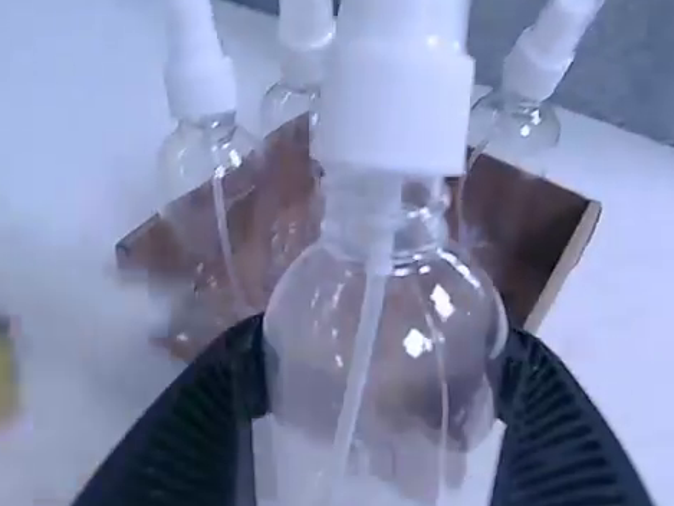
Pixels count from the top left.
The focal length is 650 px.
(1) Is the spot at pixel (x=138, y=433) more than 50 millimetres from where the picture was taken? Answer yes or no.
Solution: Yes
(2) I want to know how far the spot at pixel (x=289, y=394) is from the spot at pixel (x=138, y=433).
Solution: Roughly 34 millimetres
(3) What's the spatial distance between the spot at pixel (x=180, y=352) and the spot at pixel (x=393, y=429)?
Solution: Roughly 185 millimetres
